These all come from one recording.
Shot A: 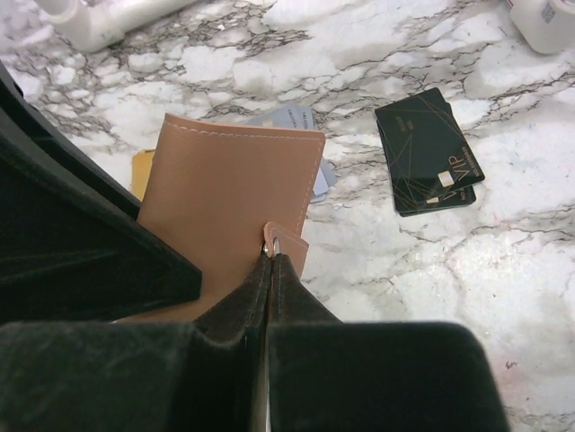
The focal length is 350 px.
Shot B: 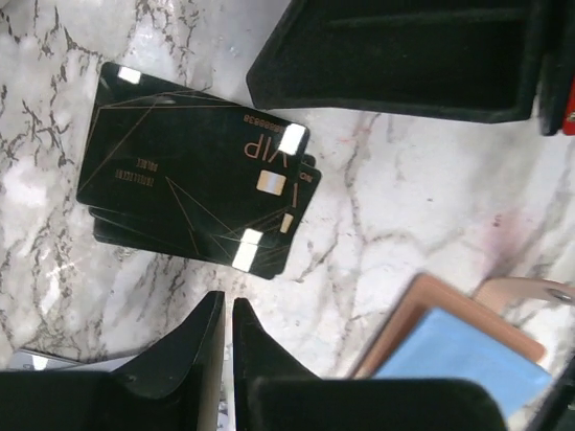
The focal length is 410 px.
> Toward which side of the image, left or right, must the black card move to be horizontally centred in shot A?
Left
